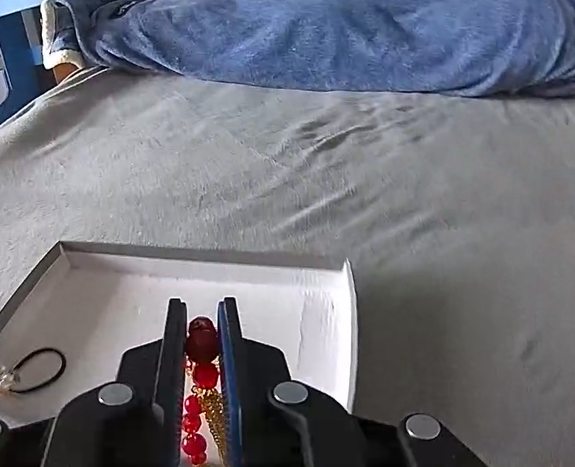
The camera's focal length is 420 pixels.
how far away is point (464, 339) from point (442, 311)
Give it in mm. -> 36
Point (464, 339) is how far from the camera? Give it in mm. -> 336
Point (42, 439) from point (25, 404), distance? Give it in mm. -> 278
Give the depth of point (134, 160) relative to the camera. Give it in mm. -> 600
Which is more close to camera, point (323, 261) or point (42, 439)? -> point (42, 439)
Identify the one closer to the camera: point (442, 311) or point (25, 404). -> point (25, 404)
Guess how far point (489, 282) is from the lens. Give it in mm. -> 388
